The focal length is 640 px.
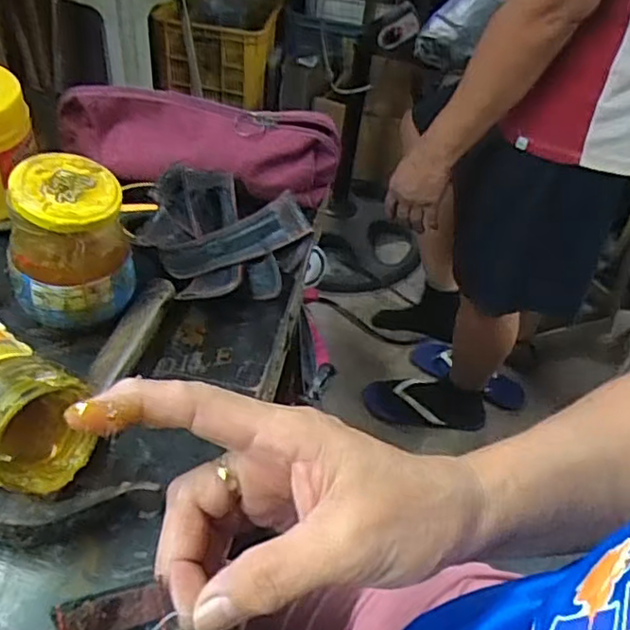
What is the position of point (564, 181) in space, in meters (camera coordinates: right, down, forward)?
(0.305, -0.164, 0.788)

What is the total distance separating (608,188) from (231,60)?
1660 mm

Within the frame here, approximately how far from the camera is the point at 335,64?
2.13m

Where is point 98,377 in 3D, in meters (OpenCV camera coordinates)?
(-0.122, 0.036, 0.364)

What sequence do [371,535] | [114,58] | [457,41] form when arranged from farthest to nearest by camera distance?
[114,58] → [457,41] → [371,535]

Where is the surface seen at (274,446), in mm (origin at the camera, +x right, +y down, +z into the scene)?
(-15, 49, 238)

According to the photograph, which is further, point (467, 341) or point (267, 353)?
point (467, 341)

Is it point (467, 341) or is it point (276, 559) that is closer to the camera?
point (276, 559)

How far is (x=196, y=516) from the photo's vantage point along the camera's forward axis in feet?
0.80

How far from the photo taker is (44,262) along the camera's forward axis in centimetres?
37.3

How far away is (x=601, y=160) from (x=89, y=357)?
60.9 centimetres

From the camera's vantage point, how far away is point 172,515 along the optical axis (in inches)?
9.69

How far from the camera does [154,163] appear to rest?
1.727 ft

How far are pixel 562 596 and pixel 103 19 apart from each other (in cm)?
168.2

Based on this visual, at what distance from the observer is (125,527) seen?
326 mm

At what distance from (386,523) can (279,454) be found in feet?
0.15

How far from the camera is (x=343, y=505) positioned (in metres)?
0.23

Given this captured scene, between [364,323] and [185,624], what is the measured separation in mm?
1292

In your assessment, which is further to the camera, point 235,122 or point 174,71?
point 174,71

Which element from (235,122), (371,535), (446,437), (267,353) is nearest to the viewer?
(371,535)

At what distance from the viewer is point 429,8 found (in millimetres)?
1471

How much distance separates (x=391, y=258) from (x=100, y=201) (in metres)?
1.37

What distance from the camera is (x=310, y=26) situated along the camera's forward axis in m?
2.05
